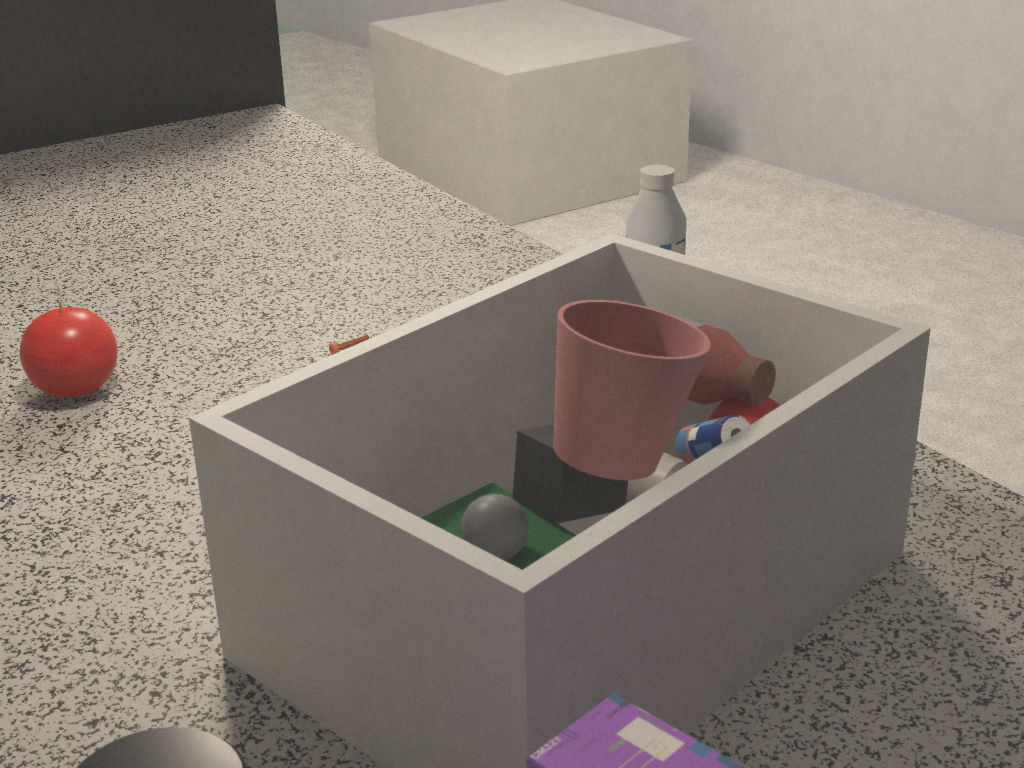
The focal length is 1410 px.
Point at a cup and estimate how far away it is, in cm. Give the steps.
Location: (621, 388)
Endpoints: (556, 375), (683, 407)
Apparent size = sqrt((683 - 556)^2 + (407 - 375)^2) = 131 px
Real size: about 7.4 cm
Depth = focal length * real size / apparent size = 1410 * 7.4 / 131 = 79.6 cm
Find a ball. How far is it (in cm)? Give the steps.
Location: (495, 525)
Endpoints: (467, 509), (526, 538)
Apparent size = sqrt((526 - 467)^2 + (538 - 509)^2) = 66 px
Real size: about 3.8 cm
Depth = focal length * real size / apparent size = 1410 * 3.8 / 66 = 81.2 cm
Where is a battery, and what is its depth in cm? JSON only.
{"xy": [707, 436], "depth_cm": 88.0}
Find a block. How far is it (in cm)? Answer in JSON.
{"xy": [560, 481], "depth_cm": 85.3}
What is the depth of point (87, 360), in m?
1.172
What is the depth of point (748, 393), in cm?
91.9
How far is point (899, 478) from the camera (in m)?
0.927
